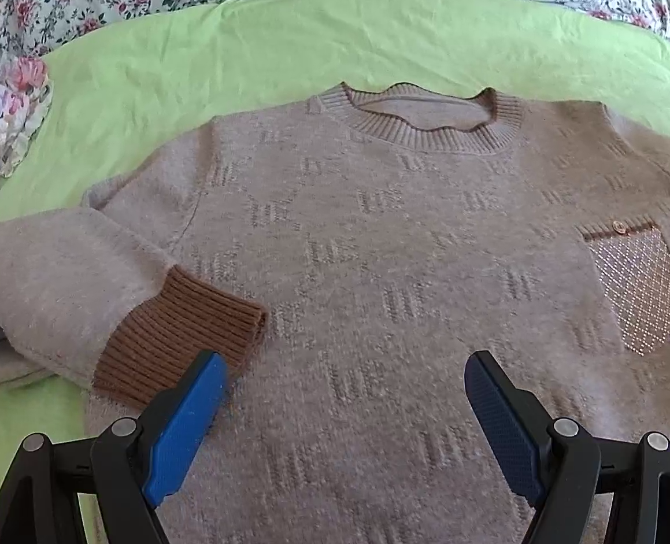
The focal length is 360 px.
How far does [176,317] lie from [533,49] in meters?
0.477

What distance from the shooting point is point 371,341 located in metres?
0.165

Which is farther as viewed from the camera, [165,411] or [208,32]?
[208,32]

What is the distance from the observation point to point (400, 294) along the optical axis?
0.178 metres

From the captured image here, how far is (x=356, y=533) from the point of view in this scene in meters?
0.114

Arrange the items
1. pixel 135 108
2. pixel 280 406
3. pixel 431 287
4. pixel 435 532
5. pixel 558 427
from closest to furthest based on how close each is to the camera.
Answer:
pixel 558 427 < pixel 435 532 < pixel 280 406 < pixel 431 287 < pixel 135 108

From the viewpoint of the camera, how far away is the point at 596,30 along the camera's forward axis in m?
0.336

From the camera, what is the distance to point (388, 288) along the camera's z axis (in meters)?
0.180

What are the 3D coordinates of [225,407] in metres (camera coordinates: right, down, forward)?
(-0.051, 0.063, 0.151)

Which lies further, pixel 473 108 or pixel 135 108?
pixel 135 108

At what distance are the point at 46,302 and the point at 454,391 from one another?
20.4 centimetres

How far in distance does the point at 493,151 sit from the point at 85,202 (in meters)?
0.312

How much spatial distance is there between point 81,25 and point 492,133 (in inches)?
21.01

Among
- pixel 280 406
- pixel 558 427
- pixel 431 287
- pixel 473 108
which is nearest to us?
pixel 558 427

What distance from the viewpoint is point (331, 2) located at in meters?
0.330

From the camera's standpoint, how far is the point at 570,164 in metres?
0.231

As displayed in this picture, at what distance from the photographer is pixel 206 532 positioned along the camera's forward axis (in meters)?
0.114

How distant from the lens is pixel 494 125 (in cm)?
26.5

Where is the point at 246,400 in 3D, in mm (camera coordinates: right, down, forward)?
(-40, 59, 152)

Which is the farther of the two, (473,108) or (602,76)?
(602,76)

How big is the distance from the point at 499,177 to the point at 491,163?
1.4 cm

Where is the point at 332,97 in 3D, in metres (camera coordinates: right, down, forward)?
(-0.003, -0.147, 0.276)

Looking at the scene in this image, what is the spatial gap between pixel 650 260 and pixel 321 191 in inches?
9.07
